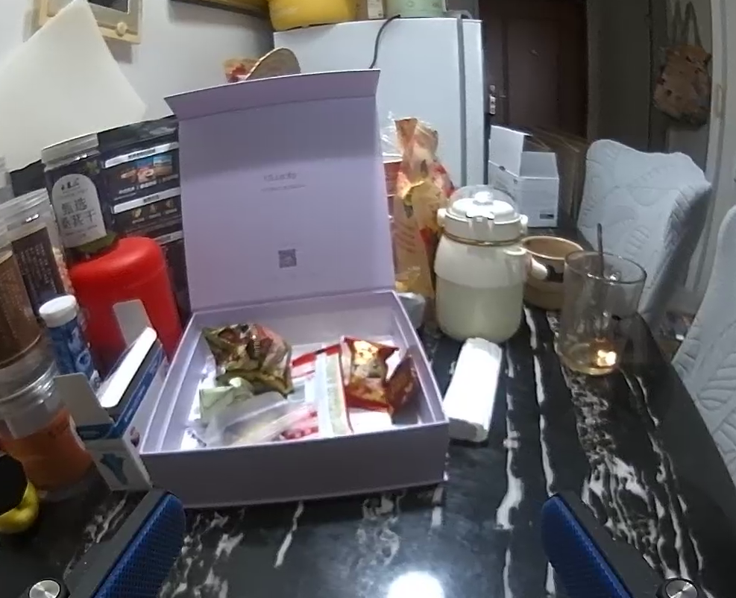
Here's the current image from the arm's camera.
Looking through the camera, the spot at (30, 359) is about 0.29 meters away.
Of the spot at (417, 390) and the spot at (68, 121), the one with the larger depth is the spot at (68, 121).
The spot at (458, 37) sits 0.96 meters from the camera.
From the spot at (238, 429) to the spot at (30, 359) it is 0.18 meters.
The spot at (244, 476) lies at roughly 0.30 meters from the camera.
